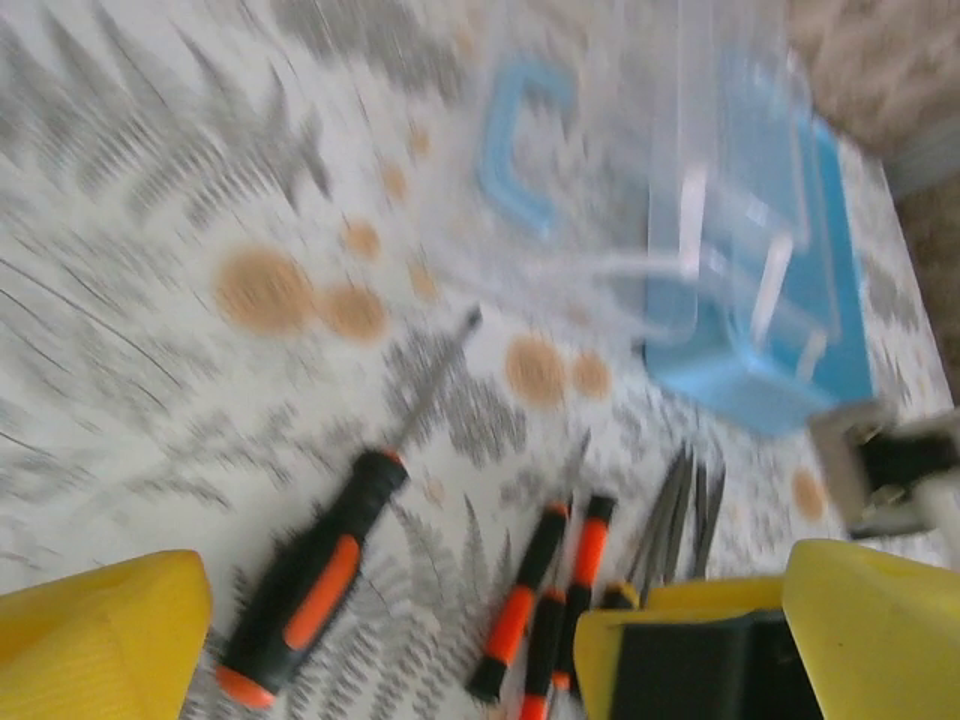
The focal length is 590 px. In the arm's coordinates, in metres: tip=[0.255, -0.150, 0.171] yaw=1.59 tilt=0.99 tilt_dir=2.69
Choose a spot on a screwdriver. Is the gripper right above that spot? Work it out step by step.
Screwdriver: at (602, 506)
Spot straight below the gripper: (267, 591)
Gap right in the picture ≈ 0.169 m
Gap up in the picture ≈ 0.042 m
Picture right, in the arm's axes = (cos(yaw), sin(yaw)) = (cos(1.59), sin(1.59)) = (-0.019, 1.000)
Picture up, in the arm's axes = (-sin(yaw), cos(yaw)) = (-1.000, -0.019)
Move = gap right × picture right + gap up × picture up = 0.169 × (-0.019, 1.000) + 0.042 × (-1.000, -0.019) = (-0.045, 0.168) m
Goal = tip + move = (0.255, -0.150) + (-0.045, 0.168) = (0.210, 0.018) m
Distance to move = √((-0.045)² + 0.168²) = 0.174 m
Lined up (within 0.02 m)? 0.174 ≥ 0.02, so no
